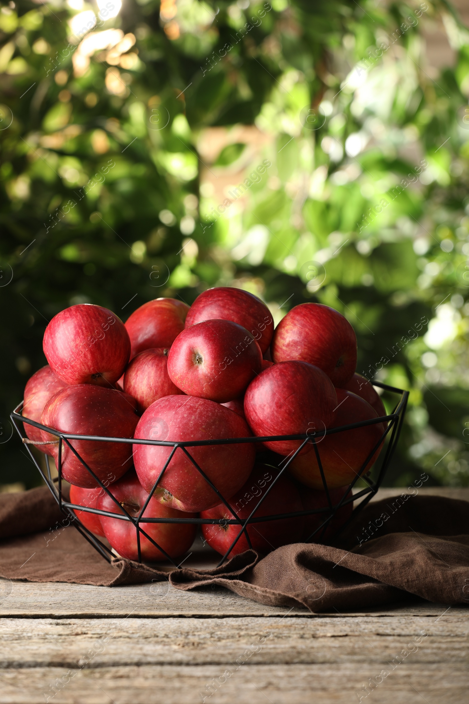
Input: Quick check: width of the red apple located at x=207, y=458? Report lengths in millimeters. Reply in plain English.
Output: Around 76 millimetres across.
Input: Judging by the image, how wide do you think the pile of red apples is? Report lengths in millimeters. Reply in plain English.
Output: I'd say 241 millimetres.
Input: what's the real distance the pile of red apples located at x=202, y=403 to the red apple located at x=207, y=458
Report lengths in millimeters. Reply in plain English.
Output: It comes to 38 millimetres.
